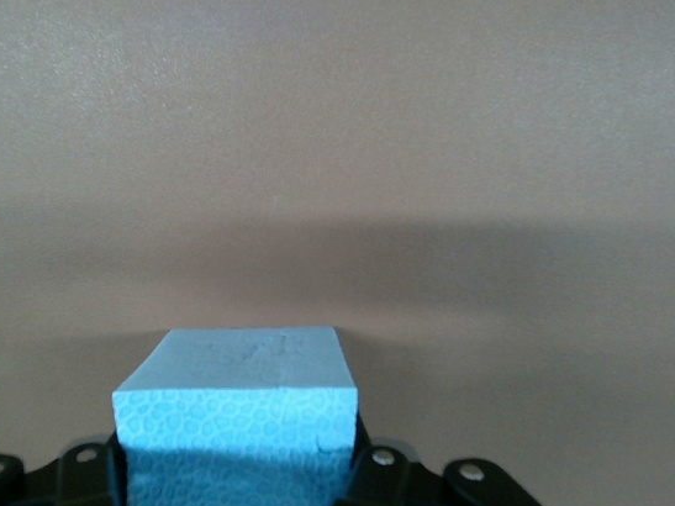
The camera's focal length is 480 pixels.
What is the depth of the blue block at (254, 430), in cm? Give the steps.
Actual span ~ 6.0 cm
Opposite edges: (117, 430), (354, 430)
Apparent span = 354 - 117 = 237 px
Distance from the camera = focal length * actual span / apparent span = 480 * 6.0 / 237 = 12.2 cm
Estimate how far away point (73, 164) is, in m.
0.164
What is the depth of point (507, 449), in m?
0.181
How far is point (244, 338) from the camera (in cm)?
16.4
